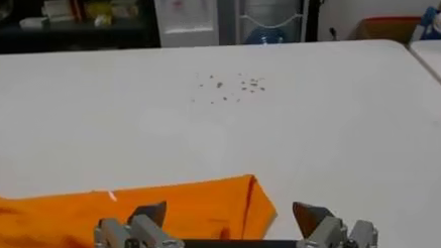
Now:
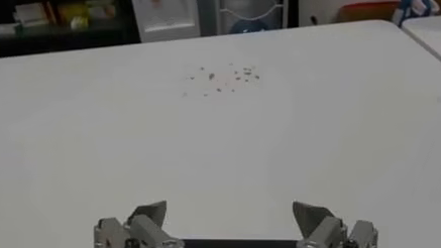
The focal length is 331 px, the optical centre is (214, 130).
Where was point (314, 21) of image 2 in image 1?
[333, 33]
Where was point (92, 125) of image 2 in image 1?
[105, 123]
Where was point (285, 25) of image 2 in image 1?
[303, 35]
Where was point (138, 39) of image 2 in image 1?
[158, 42]
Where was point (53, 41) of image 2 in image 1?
[77, 37]
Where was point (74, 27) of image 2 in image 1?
[97, 25]
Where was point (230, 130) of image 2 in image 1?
[231, 138]
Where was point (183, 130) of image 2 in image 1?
[187, 135]
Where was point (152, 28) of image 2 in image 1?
[172, 30]
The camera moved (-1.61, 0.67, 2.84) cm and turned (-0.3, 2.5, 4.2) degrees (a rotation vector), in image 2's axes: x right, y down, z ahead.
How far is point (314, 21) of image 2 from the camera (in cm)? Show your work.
Match in image 1: (333, 33)
Lens distortion: small
Without the rotation = (333, 33) rotated by (0.3, -2.5, -4.2) degrees = (310, 25)
Shift in x = 310 - 314 = -4 px, too small to triangulate
Depth by eye: about 179.8 cm
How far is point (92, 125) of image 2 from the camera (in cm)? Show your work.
Match in image 1: (105, 123)
Lens distortion: small
Without the rotation = (105, 123) rotated by (0.3, -2.5, -4.2) degrees = (88, 130)
Shift in y = 130 - 125 = 5 px, too small to triangulate
Depth by eye: about 43.2 cm
